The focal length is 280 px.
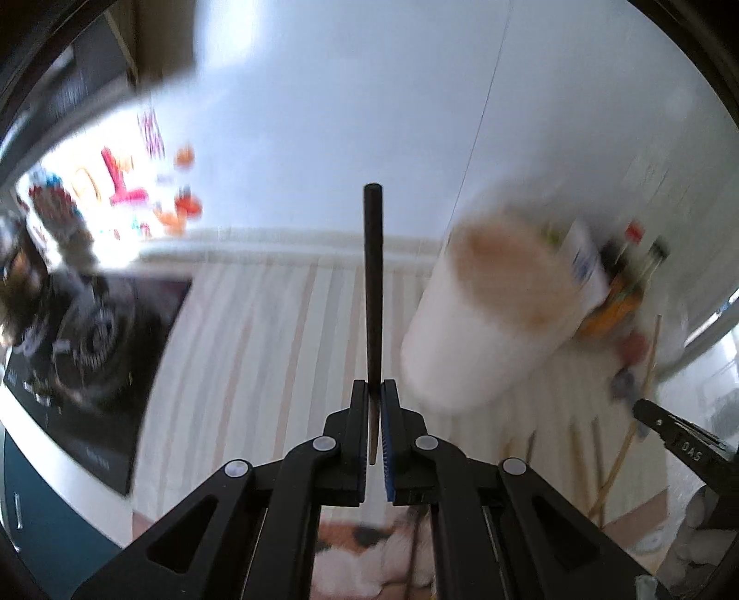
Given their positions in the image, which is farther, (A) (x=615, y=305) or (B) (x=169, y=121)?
(A) (x=615, y=305)

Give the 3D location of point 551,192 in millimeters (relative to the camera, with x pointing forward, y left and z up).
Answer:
(329, -255, 179)

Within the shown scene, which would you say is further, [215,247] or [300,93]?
[215,247]

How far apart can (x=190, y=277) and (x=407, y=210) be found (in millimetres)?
383

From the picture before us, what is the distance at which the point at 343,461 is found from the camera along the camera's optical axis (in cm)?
7.5

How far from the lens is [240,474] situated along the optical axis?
0.061 meters

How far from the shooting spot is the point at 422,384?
324 millimetres

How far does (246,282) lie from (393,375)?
0.275 meters

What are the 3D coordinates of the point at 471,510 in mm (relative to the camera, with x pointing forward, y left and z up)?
(51, -22, -45)

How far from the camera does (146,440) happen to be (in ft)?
0.899

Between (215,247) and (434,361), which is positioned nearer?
(434,361)

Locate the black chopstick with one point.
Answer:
[372, 286]

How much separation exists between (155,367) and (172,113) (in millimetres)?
369

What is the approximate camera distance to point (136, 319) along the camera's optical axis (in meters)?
0.328

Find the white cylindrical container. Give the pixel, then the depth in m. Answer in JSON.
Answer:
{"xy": [485, 323], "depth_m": 0.208}

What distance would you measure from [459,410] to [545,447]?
150mm

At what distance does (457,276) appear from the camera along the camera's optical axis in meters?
0.220

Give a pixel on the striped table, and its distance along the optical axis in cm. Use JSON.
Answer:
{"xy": [240, 350], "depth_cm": 36.6}

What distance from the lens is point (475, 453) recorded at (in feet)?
1.026

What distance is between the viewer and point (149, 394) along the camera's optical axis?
0.309 metres
